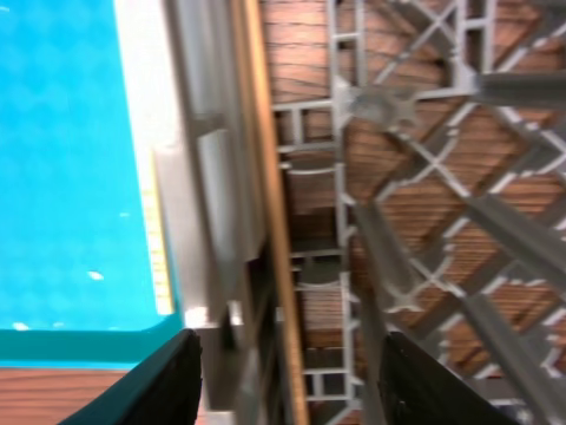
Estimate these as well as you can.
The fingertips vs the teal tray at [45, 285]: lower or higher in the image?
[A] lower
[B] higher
[A] lower
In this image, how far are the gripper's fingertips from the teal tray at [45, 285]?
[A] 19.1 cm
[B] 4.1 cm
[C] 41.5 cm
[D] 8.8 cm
[A] 19.1 cm
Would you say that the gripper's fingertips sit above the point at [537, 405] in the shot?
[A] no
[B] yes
[B] yes
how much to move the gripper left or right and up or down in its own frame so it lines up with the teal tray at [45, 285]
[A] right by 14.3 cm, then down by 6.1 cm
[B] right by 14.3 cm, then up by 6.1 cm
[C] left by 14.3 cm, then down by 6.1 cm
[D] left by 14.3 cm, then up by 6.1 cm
[C] left by 14.3 cm, then down by 6.1 cm
